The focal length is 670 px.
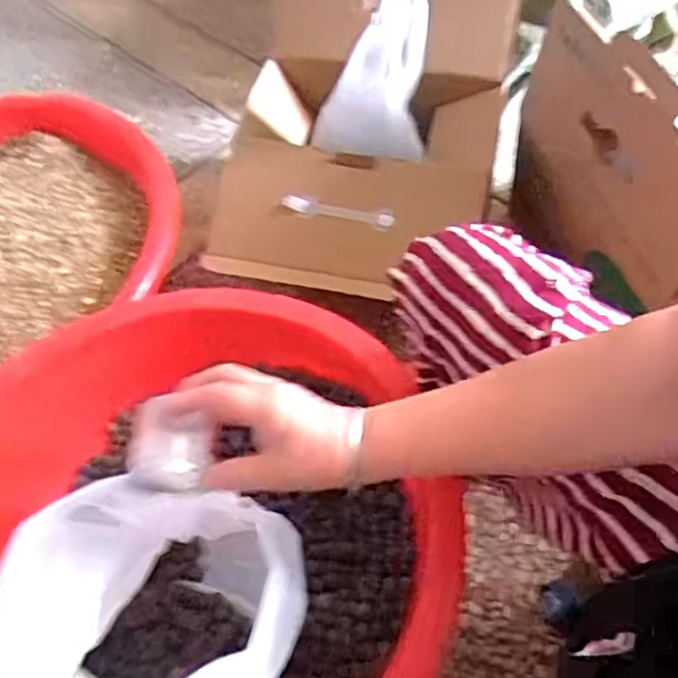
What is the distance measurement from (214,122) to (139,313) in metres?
0.76

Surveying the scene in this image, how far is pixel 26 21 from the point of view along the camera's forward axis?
154.2 cm

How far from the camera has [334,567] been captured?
0.66 metres

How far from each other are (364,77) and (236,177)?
0.772ft

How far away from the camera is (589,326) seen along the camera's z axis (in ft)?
1.54

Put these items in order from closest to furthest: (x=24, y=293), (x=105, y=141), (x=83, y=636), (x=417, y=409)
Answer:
1. (x=417, y=409)
2. (x=83, y=636)
3. (x=24, y=293)
4. (x=105, y=141)

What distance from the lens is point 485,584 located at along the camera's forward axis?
841 mm

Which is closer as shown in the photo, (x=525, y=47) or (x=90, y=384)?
(x=90, y=384)

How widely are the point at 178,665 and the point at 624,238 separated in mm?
654

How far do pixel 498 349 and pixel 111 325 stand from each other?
1.565ft

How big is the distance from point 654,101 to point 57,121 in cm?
87.7

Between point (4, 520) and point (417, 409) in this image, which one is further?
point (4, 520)

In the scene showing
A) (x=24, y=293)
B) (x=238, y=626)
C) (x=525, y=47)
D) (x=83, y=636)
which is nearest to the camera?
(x=83, y=636)

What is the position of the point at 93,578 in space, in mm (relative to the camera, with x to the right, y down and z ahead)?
(-183, 179, 529)

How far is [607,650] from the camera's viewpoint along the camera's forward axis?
374mm

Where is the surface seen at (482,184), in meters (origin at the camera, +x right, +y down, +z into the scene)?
(0.206, -0.223, 0.944)

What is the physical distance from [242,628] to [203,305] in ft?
1.09

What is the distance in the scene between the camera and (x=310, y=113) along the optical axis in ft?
3.78

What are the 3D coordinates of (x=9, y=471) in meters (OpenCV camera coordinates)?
(-0.338, 0.135, 0.724)

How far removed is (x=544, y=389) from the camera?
1.322 ft

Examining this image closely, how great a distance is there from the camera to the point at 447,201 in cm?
95.6

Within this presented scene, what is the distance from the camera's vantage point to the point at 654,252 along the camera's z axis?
0.78m

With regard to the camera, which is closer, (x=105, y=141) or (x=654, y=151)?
(x=654, y=151)
